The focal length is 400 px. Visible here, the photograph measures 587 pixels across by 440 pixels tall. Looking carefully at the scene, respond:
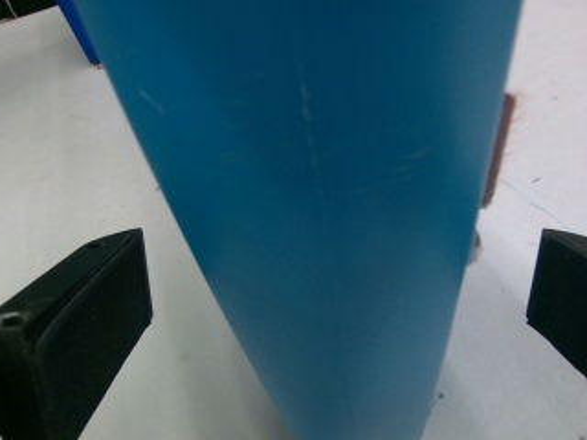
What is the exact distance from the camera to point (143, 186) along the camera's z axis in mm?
227

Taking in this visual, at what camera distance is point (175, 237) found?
19.7 cm

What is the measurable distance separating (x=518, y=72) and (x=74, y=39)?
40.6 centimetres

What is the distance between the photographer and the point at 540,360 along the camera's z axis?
132 millimetres

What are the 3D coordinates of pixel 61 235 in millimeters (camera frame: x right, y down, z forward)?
(-122, 8, 211)

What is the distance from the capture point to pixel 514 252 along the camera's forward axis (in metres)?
0.161

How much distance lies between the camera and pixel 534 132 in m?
0.206

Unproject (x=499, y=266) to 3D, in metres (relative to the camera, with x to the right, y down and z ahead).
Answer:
(0.082, 0.019, 0.157)

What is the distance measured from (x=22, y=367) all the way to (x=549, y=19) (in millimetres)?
361

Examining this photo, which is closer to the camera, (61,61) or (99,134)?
(99,134)

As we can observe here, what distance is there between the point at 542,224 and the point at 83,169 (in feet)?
0.823

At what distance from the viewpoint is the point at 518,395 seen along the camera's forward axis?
12.6 cm

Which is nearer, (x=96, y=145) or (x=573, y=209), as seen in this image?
(x=573, y=209)

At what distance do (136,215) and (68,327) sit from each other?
0.157 meters

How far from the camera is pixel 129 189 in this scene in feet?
0.745

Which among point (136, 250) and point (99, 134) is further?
point (99, 134)

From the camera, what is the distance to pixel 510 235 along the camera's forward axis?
0.546 ft

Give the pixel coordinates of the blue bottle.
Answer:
(316, 200)
